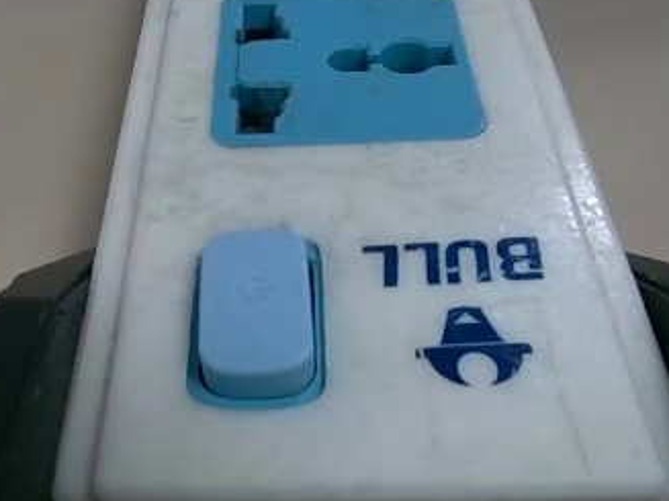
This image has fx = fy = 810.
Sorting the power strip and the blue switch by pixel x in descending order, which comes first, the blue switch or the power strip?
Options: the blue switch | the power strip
the power strip

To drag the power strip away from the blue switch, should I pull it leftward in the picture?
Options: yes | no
no

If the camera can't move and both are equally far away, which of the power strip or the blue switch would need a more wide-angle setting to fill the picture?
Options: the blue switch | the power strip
the power strip

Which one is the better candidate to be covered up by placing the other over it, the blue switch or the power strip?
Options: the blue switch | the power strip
the blue switch

